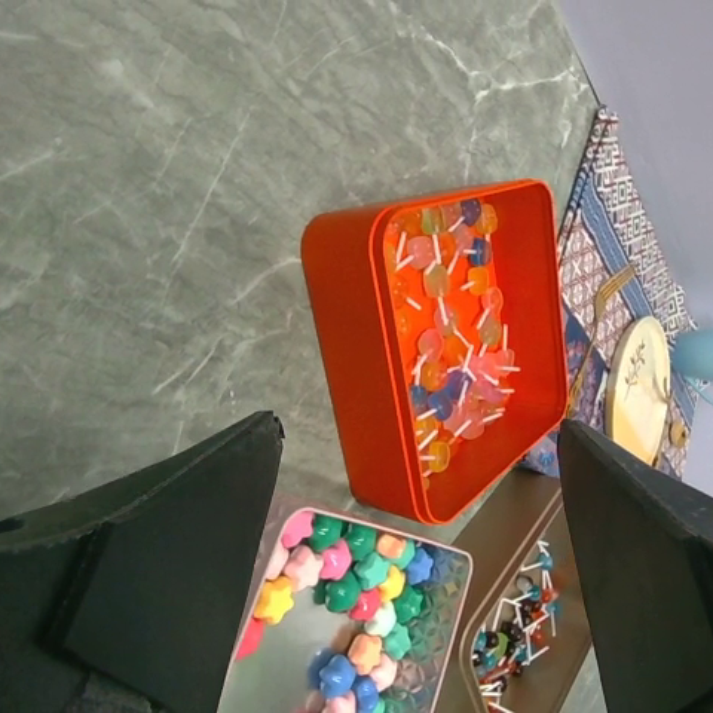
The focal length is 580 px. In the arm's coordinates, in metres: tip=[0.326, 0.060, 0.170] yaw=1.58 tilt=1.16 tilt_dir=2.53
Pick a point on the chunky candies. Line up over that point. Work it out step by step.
Chunky candies: pixel (348, 571)
Where the gripper would land: (129, 388)
Offset right in the picture: about 0.121 m
Offset up in the picture: about -0.115 m
Picture right, in the arm's axes = (cos(yaw), sin(yaw)) = (cos(1.58), sin(1.58)) = (-0.009, 1.000)
Picture up, in the arm's axes = (-sin(yaw), cos(yaw)) = (-1.000, -0.009)
Move = offset right * picture right + offset up * picture up = 0.121 * (-0.009, 1.000) + (-0.115) * (-1.000, -0.009) = (0.114, 0.122) m
Goal = tip + move = (0.326, 0.060) + (0.114, 0.122) = (0.440, 0.182) m
Distance to move = sqrt(0.114^2 + 0.122^2) = 0.167 m
Lined up to begin with (within 0.02 m)? 0.167 >= 0.02, so no
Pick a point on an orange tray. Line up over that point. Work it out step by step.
Orange tray: pixel (348, 342)
Where the gripper would land: (129, 388)
Offset right in the picture: about 0.104 m
Offset up in the picture: about 0.020 m
Picture right, in the arm's axes = (cos(yaw), sin(yaw)) = (cos(1.58), sin(1.58)) = (-0.009, 1.000)
Picture up, in the arm's axes = (-sin(yaw), cos(yaw)) = (-1.000, -0.009)
Move = offset right * picture right + offset up * picture up = 0.104 * (-0.009, 1.000) + 0.020 * (-1.000, -0.009) = (-0.021, 0.104) m
Goal = tip + move = (0.326, 0.060) + (-0.021, 0.104) = (0.305, 0.164) m
Distance to move = sqrt((-0.021)^2 + 0.104^2) = 0.106 m
Lined up to begin with (within 0.02 m)? 0.106 >= 0.02, so no
